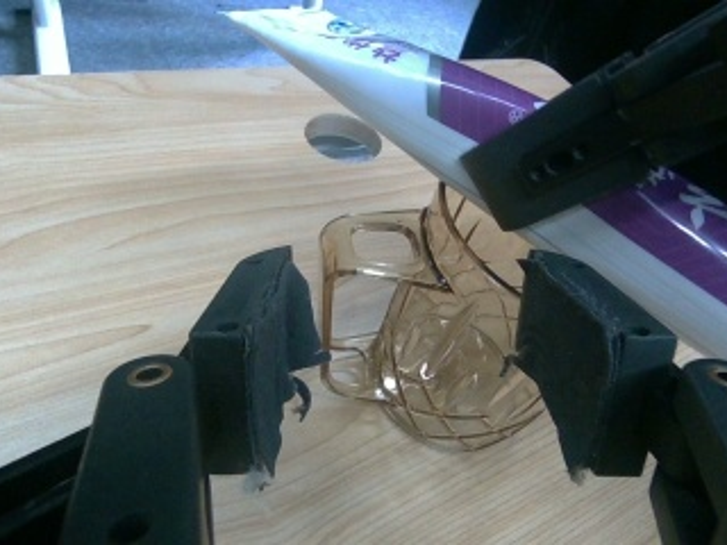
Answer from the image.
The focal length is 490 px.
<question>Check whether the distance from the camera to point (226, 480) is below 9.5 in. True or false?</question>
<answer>True.</answer>
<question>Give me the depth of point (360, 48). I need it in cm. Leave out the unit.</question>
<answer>13.8</answer>
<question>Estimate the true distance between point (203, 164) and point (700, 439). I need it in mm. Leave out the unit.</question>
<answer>262</answer>
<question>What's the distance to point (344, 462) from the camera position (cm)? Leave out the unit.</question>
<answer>18.8</answer>
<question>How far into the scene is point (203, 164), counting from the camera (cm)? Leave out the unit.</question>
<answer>27.3</answer>
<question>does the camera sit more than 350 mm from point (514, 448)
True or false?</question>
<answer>False.</answer>
